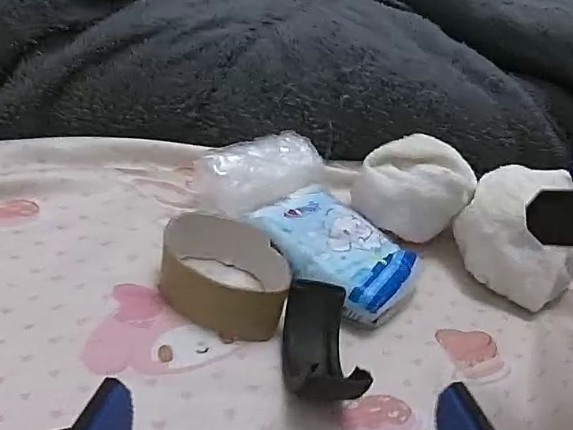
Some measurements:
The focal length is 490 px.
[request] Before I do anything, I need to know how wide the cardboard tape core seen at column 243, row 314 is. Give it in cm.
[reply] About 4.7 centimeters.
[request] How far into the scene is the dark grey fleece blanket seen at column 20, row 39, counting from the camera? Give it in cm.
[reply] About 22.5 centimeters.
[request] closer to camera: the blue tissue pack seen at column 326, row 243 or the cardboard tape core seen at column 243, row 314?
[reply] The cardboard tape core.
